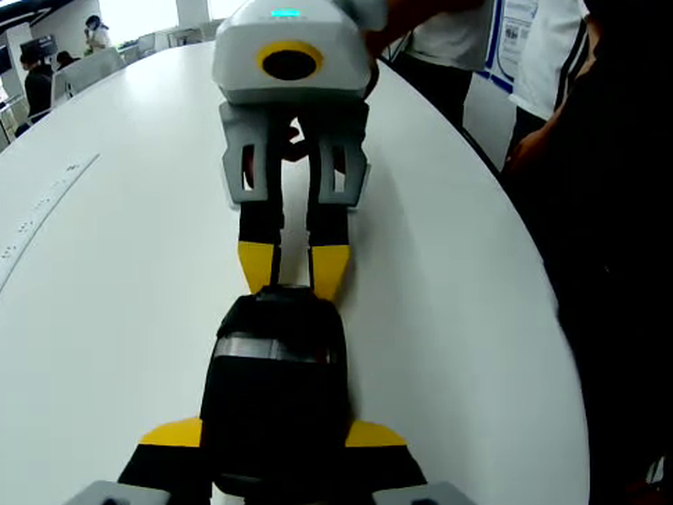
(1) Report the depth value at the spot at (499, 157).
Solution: That's 170.4 cm.
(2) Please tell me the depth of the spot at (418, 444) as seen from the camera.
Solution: Maybe 13.5 cm.
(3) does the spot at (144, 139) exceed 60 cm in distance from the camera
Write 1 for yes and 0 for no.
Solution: 0
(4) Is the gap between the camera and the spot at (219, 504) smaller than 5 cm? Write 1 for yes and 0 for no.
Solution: 0
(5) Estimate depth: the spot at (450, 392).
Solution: Roughly 15.9 cm from the viewpoint.
